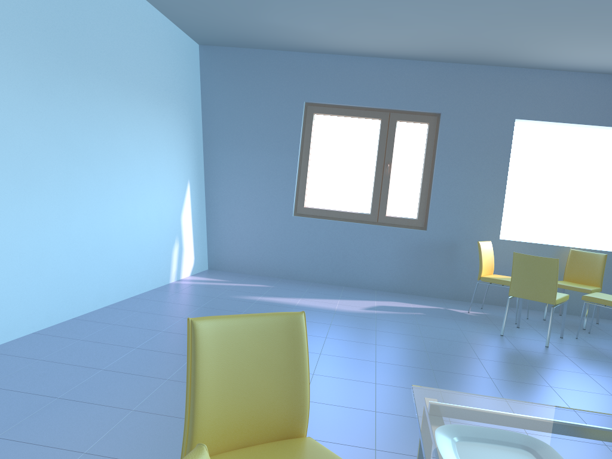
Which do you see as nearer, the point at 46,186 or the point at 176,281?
the point at 46,186

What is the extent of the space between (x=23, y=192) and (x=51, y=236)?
1.25 feet

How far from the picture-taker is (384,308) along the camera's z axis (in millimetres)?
4966

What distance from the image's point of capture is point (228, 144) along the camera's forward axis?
594 cm

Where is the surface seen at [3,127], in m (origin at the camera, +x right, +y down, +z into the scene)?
(-1.59, -0.54, 2.79)

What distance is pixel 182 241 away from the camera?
5291 mm

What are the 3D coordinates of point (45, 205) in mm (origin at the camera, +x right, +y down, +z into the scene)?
(-1570, -142, 3189)

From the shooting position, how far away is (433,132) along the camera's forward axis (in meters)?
5.69

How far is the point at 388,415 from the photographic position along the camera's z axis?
2549 millimetres

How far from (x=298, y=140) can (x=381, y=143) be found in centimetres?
91

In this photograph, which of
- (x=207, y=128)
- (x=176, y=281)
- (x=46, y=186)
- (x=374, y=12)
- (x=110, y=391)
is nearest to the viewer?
(x=110, y=391)

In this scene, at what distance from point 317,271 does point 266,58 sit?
2.40 meters

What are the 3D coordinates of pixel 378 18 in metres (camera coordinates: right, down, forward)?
(0.60, -1.75, 4.41)

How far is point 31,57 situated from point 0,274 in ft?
4.05

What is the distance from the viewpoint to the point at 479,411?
1.18 metres

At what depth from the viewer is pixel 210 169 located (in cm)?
599

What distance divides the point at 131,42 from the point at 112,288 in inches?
77.5

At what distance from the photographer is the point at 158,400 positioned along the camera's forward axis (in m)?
2.44

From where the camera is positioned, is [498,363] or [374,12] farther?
[374,12]

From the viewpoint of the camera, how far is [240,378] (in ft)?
4.40

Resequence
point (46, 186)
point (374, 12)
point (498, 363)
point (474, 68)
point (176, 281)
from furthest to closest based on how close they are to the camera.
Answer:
point (474, 68) → point (176, 281) → point (374, 12) → point (498, 363) → point (46, 186)

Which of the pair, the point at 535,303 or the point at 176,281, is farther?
the point at 535,303

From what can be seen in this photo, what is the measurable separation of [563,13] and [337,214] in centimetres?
290
